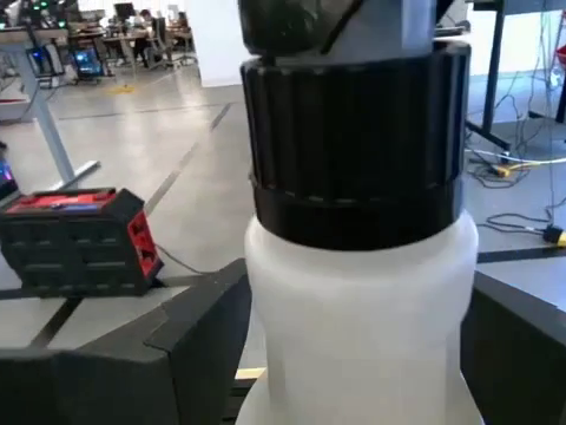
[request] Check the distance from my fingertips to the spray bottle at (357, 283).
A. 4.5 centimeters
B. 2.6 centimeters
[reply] A.
